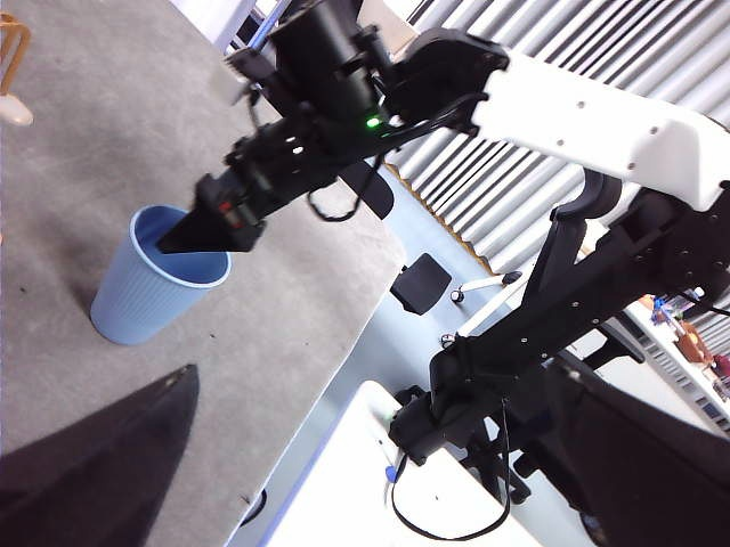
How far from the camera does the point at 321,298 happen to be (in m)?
0.683

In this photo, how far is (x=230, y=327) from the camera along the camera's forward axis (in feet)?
1.776

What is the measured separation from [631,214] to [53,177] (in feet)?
1.752

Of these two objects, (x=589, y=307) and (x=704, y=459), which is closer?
(x=704, y=459)

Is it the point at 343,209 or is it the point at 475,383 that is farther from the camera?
the point at 343,209

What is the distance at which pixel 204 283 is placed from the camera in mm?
440

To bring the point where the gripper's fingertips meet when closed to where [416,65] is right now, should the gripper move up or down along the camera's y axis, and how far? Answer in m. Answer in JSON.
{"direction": "up", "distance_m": 0.170}

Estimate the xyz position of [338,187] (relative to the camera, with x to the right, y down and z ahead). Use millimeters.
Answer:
(-64, -156, 930)

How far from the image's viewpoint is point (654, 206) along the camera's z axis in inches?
16.40

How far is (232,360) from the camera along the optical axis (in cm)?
51.5

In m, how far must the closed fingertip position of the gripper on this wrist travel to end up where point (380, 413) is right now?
0.498

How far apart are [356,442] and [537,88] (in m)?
0.388

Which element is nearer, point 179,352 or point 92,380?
point 92,380

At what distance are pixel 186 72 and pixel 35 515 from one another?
84.6 centimetres

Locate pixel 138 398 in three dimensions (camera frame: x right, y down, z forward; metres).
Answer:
(-0.049, 0.026, 0.108)

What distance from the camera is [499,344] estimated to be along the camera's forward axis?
517 millimetres

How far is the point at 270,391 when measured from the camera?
0.523 metres

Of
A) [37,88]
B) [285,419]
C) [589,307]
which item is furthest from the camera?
[37,88]

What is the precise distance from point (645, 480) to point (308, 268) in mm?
630

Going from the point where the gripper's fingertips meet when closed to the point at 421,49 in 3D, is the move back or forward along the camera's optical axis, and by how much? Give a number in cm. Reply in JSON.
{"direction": "forward", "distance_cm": 21.9}

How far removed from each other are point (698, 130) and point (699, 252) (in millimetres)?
95

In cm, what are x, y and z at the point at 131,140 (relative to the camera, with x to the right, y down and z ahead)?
(-28.8, -15.9, 62.0)

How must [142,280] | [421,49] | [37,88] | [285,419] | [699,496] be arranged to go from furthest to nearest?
[37,88] → [285,419] → [142,280] → [421,49] → [699,496]

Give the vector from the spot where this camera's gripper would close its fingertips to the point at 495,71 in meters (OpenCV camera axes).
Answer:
(0.083, -0.165, 0.221)

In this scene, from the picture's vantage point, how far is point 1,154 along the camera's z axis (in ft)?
1.578

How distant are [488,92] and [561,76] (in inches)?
1.96

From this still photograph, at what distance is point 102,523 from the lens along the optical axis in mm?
92
